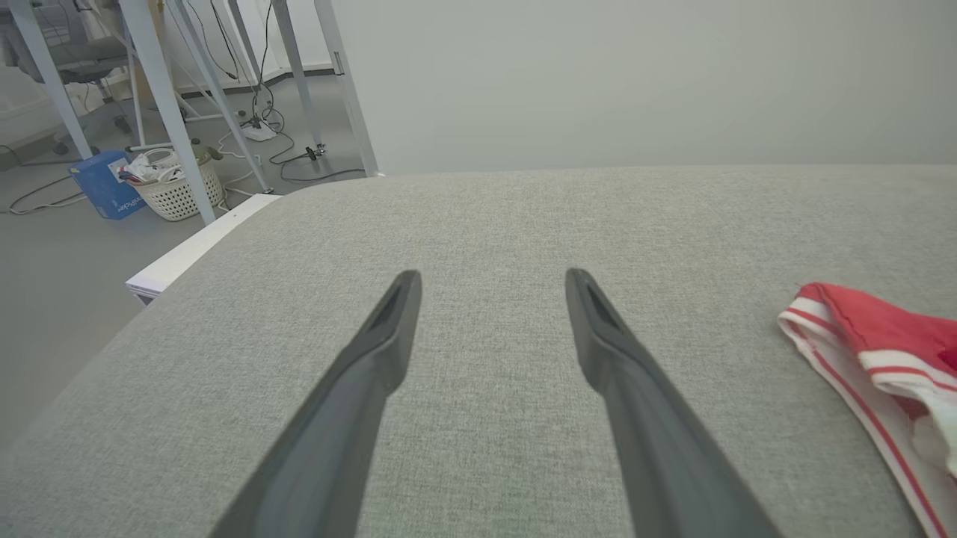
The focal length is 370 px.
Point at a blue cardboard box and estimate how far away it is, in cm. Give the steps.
Position in the image: (105, 185)
Edges: (94, 155), (124, 218)
Apparent span = sqrt((124 - 94)**2 + (218 - 155)**2) = 70 px
Real span ~ 22.8 cm
Depth = focal length * real span / apparent span = 370 * 22.8 / 70 = 120.5 cm
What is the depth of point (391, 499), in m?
0.157
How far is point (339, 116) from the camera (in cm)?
188.5
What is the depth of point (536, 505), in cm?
14.9
